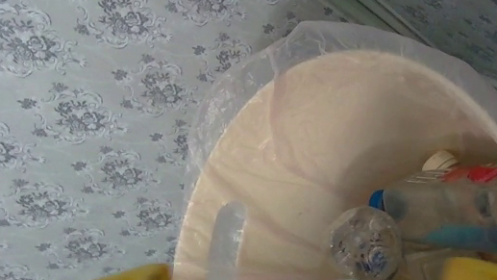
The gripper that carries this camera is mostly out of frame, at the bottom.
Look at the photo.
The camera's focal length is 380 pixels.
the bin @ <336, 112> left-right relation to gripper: Right.
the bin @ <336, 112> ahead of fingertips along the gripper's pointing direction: 0.20 m.
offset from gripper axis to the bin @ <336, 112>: 0.02 m to the right, then 0.03 m down.
